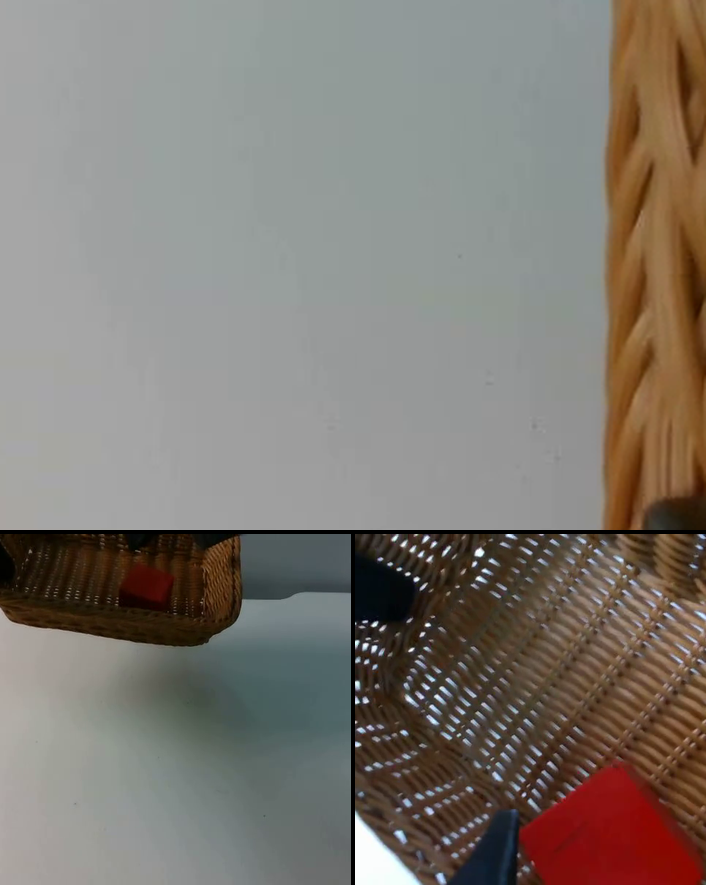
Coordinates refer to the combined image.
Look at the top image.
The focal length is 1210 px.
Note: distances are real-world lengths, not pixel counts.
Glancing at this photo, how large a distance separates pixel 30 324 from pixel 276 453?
0.06 m

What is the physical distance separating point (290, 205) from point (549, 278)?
0.07m

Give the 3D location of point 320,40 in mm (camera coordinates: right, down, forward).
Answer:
(-8, -56, 303)

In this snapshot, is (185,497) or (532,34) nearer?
(185,497)

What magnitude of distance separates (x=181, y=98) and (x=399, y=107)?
5.6cm

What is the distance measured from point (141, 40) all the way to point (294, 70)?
3.8cm

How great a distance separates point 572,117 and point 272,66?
0.08m

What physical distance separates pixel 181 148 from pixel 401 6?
0.07m

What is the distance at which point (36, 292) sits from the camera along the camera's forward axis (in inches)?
10.43

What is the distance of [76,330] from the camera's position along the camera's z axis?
0.27m

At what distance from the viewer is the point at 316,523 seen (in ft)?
0.91

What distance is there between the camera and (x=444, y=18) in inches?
12.48

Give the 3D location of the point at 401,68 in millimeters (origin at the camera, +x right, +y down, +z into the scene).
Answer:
(12, -50, 310)

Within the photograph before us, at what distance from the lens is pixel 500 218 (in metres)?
0.31

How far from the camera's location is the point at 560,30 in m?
0.33

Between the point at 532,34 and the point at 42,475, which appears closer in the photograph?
the point at 42,475

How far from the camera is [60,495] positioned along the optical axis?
25.9cm

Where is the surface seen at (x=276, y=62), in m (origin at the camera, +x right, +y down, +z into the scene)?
(-0.019, -0.050, 0.297)

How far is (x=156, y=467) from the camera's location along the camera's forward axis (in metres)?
0.27

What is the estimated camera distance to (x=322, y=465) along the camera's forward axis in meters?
0.28
